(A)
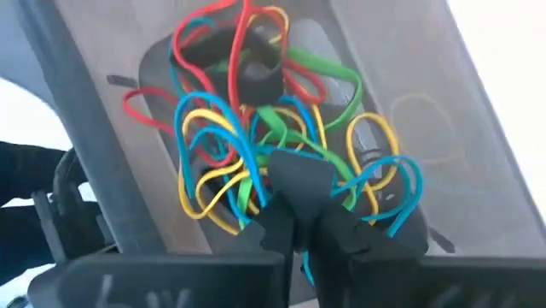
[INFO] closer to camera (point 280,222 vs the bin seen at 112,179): point 280,222
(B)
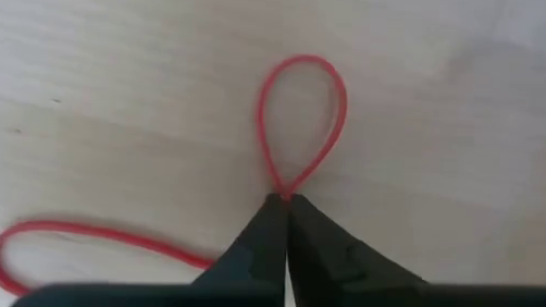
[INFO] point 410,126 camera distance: 9 centimetres
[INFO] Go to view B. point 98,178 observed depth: 8 centimetres
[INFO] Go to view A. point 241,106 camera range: 13 centimetres
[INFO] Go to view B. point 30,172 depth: 8 centimetres
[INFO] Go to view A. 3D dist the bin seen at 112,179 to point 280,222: 14 centimetres
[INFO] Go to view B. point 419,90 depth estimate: 8 centimetres
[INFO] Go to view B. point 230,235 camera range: 9 centimetres
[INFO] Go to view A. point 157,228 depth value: 18 centimetres
